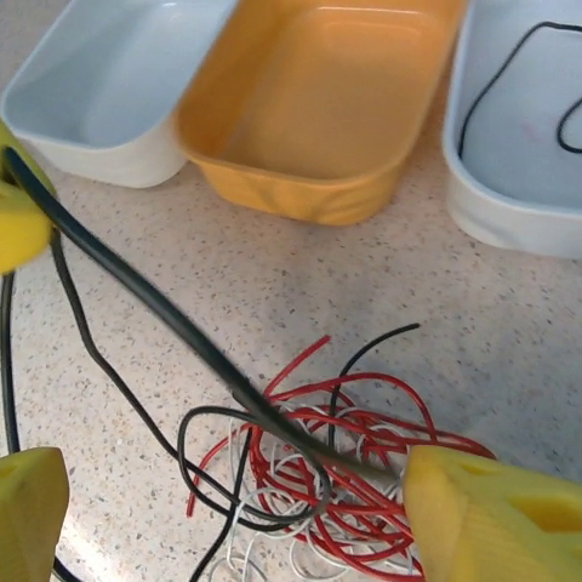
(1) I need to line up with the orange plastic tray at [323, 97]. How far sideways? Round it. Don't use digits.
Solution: seven centimetres to the right
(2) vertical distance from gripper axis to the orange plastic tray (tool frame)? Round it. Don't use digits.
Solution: five centimetres up
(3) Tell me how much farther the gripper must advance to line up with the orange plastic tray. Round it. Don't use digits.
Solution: thirty-five centimetres
